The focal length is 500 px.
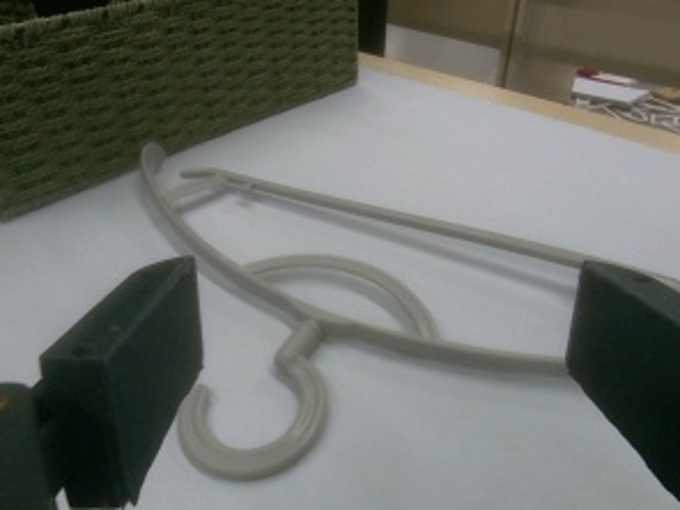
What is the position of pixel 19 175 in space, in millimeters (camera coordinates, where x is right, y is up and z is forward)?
(-222, 55, 344)

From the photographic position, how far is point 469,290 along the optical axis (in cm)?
28.2

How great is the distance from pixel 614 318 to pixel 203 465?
17.2cm

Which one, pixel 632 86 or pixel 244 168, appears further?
pixel 632 86

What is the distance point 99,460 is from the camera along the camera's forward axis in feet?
0.22

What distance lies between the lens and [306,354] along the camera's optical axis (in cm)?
24.4

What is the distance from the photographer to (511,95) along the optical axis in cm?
56.2

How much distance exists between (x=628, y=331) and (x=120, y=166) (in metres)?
0.39

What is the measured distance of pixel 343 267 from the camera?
29.5cm

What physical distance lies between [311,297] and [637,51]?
1.35 metres

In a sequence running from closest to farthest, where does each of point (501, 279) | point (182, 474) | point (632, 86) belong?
point (182, 474)
point (501, 279)
point (632, 86)

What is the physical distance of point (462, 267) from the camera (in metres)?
0.30

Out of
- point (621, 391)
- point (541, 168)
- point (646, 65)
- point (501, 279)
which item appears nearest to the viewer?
point (621, 391)

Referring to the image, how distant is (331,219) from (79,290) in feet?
0.53

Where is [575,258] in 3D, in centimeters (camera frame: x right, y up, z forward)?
(13.8, -0.2, 29.2)

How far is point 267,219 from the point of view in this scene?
344 millimetres

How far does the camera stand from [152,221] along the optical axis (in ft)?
1.14

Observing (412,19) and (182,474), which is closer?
(182,474)

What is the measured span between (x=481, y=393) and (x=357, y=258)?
0.379 feet

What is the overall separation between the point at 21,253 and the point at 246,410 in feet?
0.66

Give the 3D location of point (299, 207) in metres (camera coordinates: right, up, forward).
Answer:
(-0.028, 0.033, 0.353)

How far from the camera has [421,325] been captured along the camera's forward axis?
258 mm

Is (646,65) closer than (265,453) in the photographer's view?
No
